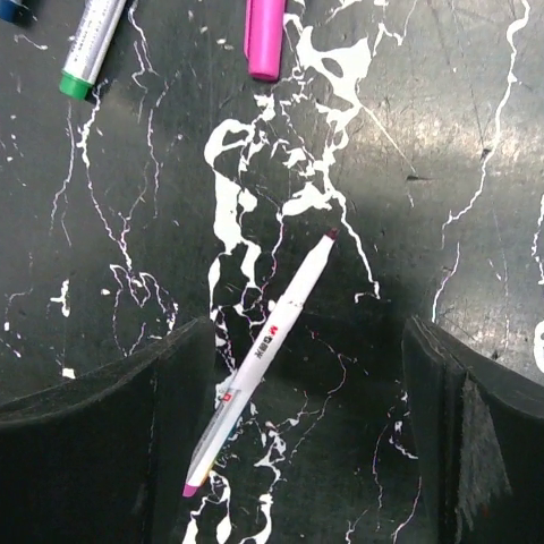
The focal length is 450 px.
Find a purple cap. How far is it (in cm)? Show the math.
Position in the image: (255, 39)
Edges: (245, 38), (281, 41)
Size in the image = sqrt((281 - 245)^2 + (41 - 38)^2) = 36 px
Actual size: about 1.3 cm
Distance from the camera = focal length * actual size / size in the image = 450 * 1.3 / 36 = 16.2 cm
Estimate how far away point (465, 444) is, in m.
0.086
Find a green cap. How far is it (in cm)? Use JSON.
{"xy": [74, 87], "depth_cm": 16.5}
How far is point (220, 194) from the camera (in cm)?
17.6
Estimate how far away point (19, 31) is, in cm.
17.1
